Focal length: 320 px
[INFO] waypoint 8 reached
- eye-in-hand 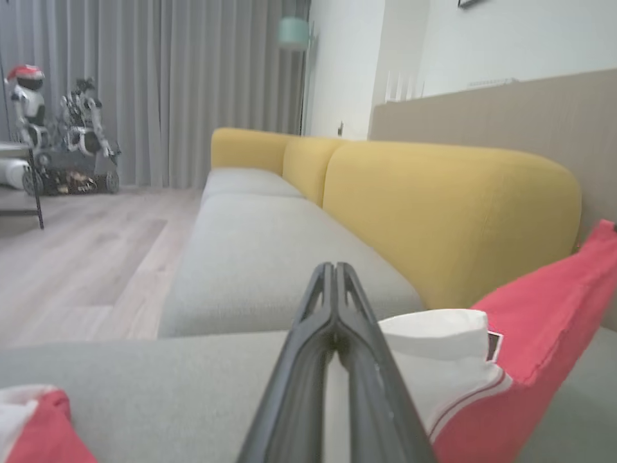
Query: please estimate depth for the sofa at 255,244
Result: 2.7ft from the camera.
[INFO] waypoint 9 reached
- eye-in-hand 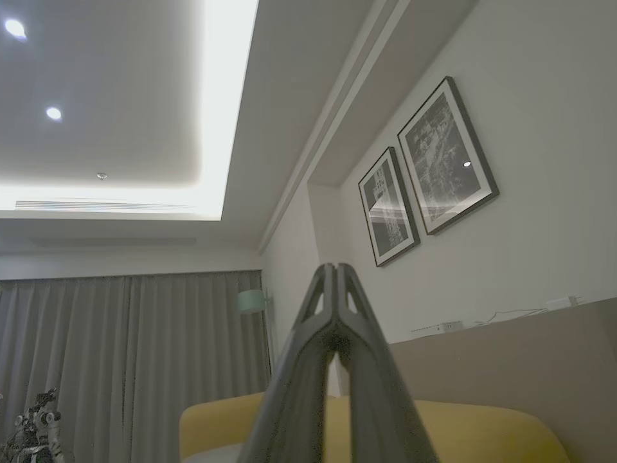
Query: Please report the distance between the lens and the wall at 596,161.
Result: Its depth is about 2.9ft.
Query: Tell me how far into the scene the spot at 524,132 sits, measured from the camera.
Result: 3.6ft.
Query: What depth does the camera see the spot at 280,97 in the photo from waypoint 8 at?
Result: I'd estimate 11.8ft.
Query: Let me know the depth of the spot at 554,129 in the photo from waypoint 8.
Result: Looks like 2.6ft.
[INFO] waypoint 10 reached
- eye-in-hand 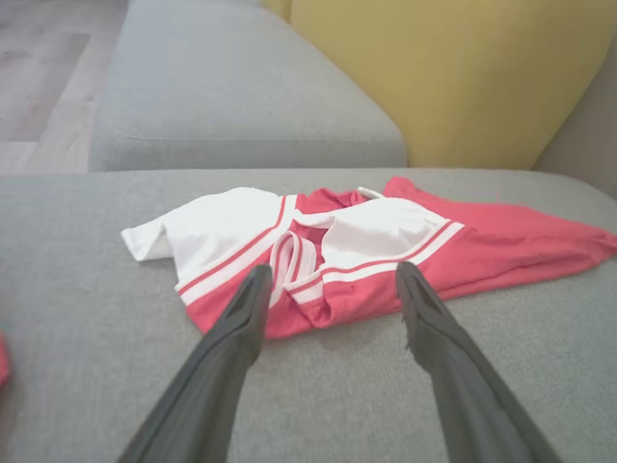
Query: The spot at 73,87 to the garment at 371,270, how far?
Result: 5.1ft
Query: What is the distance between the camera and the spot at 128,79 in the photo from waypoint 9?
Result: Depth: 6.5ft.
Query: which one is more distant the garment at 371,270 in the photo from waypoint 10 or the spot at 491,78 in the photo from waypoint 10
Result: The spot at 491,78 in the photo from waypoint 10 lies farther out.
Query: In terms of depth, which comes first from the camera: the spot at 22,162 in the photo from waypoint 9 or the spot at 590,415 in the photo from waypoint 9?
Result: Looks like the spot at 590,415 in the photo from waypoint 9.
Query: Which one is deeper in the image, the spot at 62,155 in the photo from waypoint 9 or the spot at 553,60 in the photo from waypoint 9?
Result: The spot at 62,155 in the photo from waypoint 9 sits farther back.
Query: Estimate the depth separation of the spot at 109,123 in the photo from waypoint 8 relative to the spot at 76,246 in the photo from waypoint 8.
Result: It's 5.3ft deeper.
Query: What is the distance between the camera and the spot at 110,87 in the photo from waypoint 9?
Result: Somewhere near 6.6ft.
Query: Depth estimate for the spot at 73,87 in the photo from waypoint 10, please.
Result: Somewhere near 4.2ft.
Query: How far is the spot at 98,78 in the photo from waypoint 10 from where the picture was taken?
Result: About 4.5ft from the camera.
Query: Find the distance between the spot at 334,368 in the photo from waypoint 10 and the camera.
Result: I'd say 0.7ft.
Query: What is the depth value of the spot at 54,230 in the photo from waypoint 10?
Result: Estimated at 0.9ft.
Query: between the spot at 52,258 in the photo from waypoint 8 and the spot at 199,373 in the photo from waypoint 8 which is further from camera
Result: The spot at 52,258 in the photo from waypoint 8 is deeper.
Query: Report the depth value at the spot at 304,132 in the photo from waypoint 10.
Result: It's about 1.8ft away.
